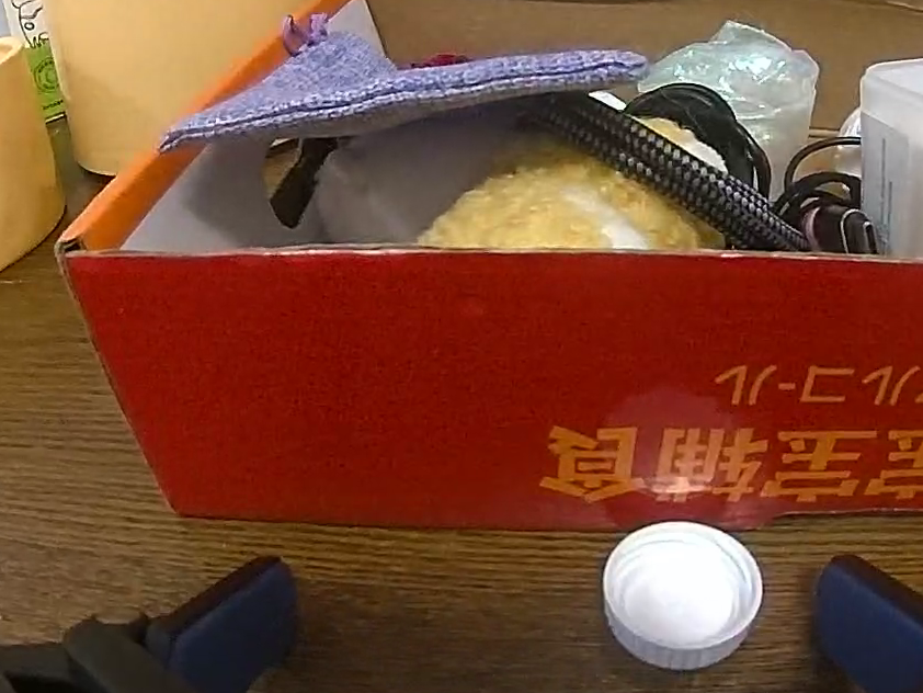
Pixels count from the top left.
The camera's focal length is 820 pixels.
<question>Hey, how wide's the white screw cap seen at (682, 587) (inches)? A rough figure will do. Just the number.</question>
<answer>1</answer>
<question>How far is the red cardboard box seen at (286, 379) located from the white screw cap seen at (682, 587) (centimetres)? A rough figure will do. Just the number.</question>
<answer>8</answer>
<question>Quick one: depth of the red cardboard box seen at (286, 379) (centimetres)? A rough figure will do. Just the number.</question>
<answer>14</answer>
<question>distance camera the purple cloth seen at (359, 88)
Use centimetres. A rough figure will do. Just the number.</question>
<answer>14</answer>
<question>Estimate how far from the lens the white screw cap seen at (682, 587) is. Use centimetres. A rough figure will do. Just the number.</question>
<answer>15</answer>
